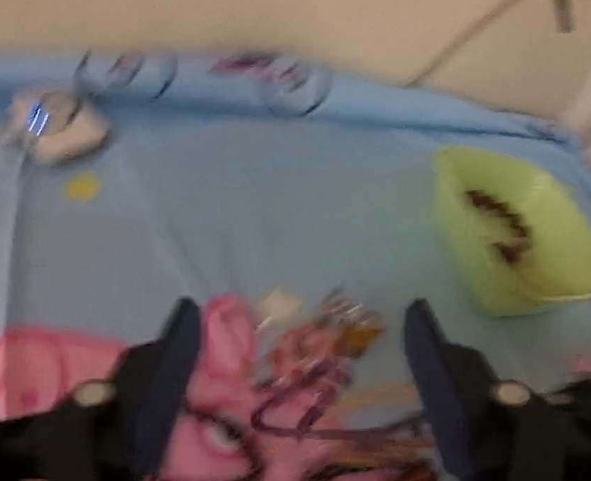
1. What's the distance from my viewpoint to the spot at (202, 268)?
approximately 269 mm
2. Who is nearer to the camera, the spot at (21, 375) or the spot at (91, 17)?
the spot at (21, 375)
3. Is the spot at (495, 316) nearer the camera than the spot at (563, 113), or is it the reverse?
the spot at (495, 316)
4. i need the depth for the spot at (392, 313)
approximately 293 mm
5. Work out how far the spot at (487, 111) is from the camera's viewpoint.
approximately 505 mm
6. How long would a straight line from the spot at (563, 113) to the spot at (91, 17) be?
approximately 707 mm
7. Distance, the spot at (487, 111) to the spot at (202, 268)?
approximately 429 mm
